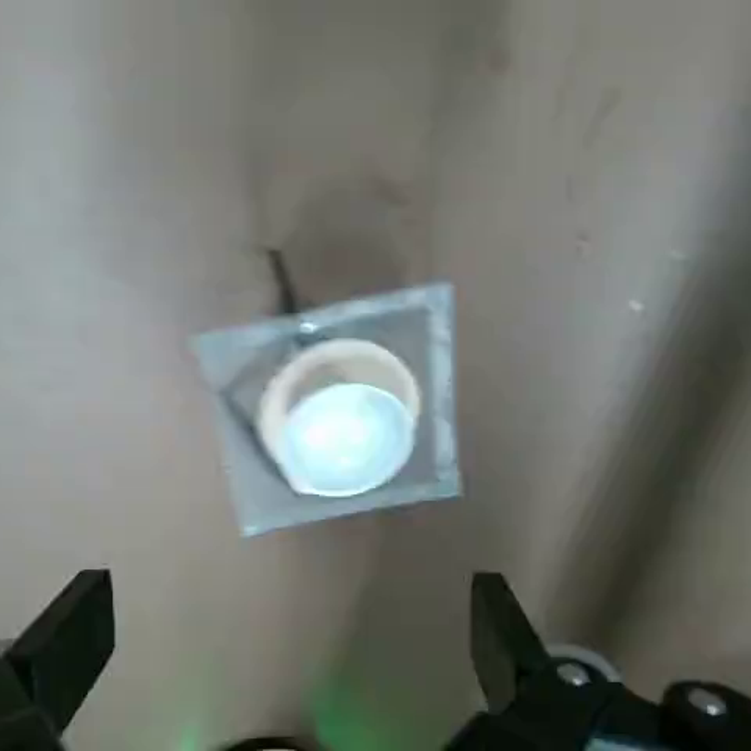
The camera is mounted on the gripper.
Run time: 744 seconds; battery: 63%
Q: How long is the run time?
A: 744 seconds
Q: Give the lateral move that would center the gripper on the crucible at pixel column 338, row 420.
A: Best guess: 1.1 cm to the right.
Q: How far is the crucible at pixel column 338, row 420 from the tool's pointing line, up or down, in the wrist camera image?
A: Should be 1.3 cm up.
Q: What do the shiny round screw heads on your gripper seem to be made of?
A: They seem to be made of metal.
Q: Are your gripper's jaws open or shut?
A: Open
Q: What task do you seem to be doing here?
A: Reaching for the round white object
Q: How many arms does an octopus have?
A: An octopus has eight arms.
